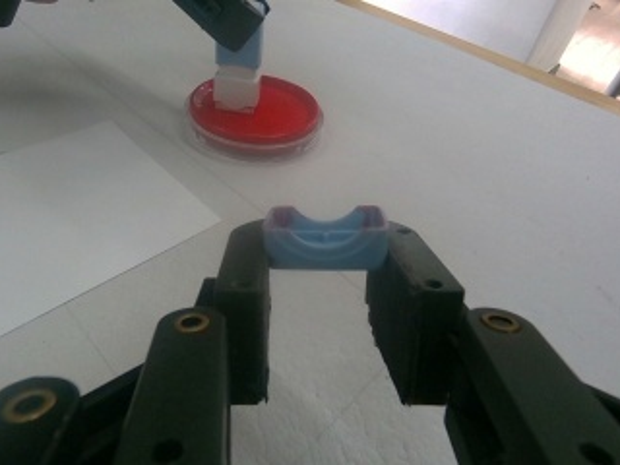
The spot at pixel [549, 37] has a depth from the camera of one thousand five hundred forty-one millimetres.
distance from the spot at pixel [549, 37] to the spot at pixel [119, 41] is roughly one thousand six hundred seventy-two millimetres
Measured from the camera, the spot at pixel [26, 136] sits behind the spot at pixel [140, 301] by fifty-nine millimetres.
